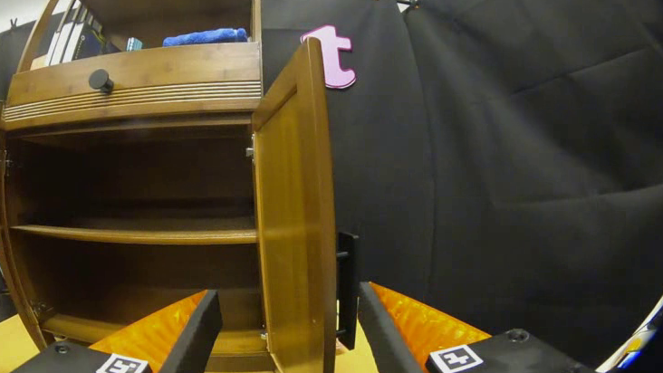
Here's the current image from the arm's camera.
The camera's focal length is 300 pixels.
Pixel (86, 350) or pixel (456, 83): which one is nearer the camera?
That's pixel (86, 350).

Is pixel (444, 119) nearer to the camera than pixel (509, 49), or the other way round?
Pixel (509, 49) is nearer the lens.

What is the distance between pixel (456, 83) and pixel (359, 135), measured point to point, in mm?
Straight line: 415 millimeters.

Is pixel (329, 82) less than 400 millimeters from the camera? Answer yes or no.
no

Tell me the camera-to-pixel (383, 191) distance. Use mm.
It's 927 millimeters away.

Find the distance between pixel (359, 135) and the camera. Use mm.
It's about 905 millimeters away.

